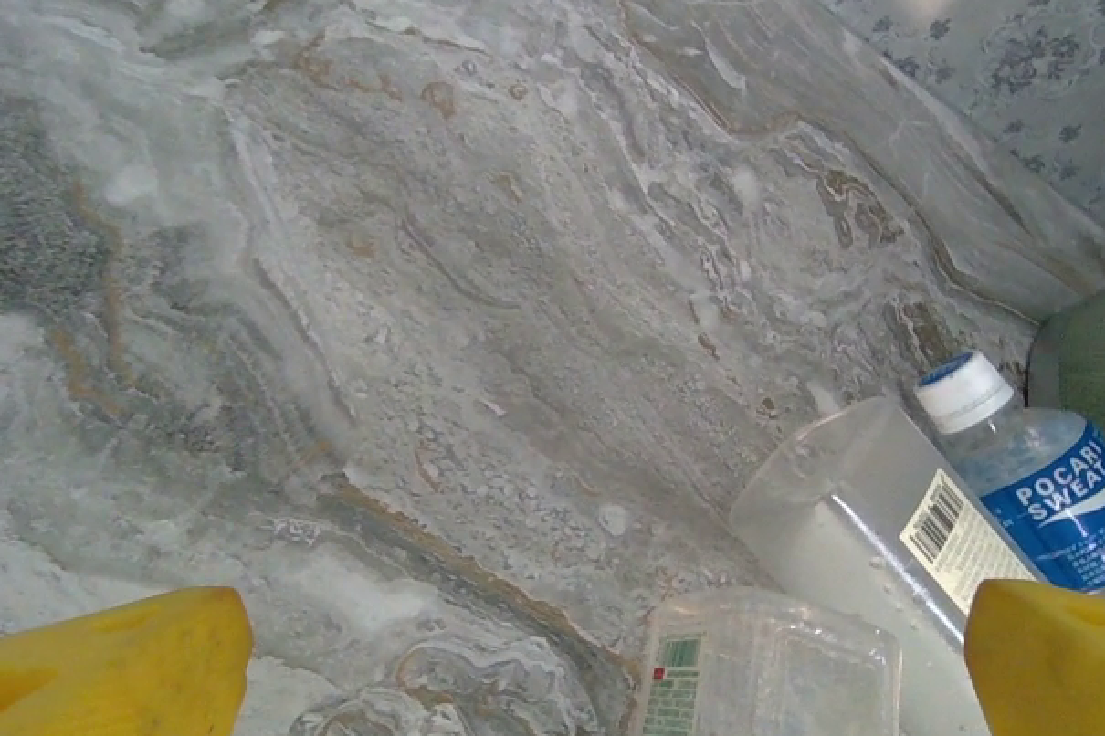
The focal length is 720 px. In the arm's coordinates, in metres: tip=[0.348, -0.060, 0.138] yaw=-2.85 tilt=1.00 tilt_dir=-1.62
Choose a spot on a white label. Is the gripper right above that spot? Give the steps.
White label: pixel (956, 545)
Spot straight below the gripper: (394, 670)
Error right in the picture ≈ 0.149 m
Error up in the picture ≈ 0.036 m
Picture right, in the arm's axes = (cos(yaw), sin(yaw)) = (cos(-2.85), sin(-2.85)) = (-0.958, -0.287)
Picture up, in the arm's axes = (-sin(yaw), cos(yaw)) = (0.287, -0.958)
Move = error right * picture right + error up * picture up = 0.149 * (-0.958, -0.287) + 0.036 * (0.287, -0.958) = (-0.132, -0.077) m
Goal = tip + move = (0.348, -0.060) + (-0.132, -0.077) = (0.216, -0.137) m
Distance to move = sqrt((-0.132)^2 + (-0.077)^2) = 0.153 m
Lined up (within 0.02 m)? 0.153 >= 0.02, so no
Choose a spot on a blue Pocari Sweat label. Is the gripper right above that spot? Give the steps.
Blue Pocari Sweat label: pixel (1082, 517)
Spot straight below the gripper: (394, 670)
Error right in the picture ≈ 0.219 m
Error up in the picture ≈ 0.052 m
Picture right, in the arm's axes = (cos(yaw), sin(yaw)) = (cos(-2.85), sin(-2.85)) = (-0.958, -0.287)
Picture up, in the arm's axes = (-sin(yaw), cos(yaw)) = (0.287, -0.958)
Move = error right * picture right + error up * picture up = 0.219 * (-0.958, -0.287) + 0.052 * (0.287, -0.958) = (-0.195, -0.113) m
Goal = tip + move = (0.348, -0.060) + (-0.195, -0.113) = (0.153, -0.173) m
Distance to move = sqrt((-0.195)^2 + (-0.113)^2) = 0.225 m
Lined up (within 0.02 m)? 0.225 >= 0.02, so no
